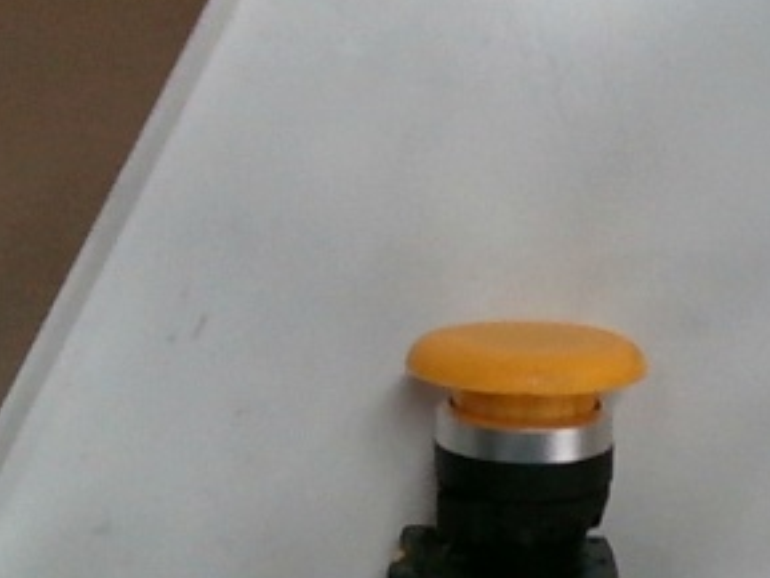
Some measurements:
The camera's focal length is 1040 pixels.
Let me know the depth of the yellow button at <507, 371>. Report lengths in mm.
162 millimeters
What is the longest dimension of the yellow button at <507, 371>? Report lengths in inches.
1.5 inches
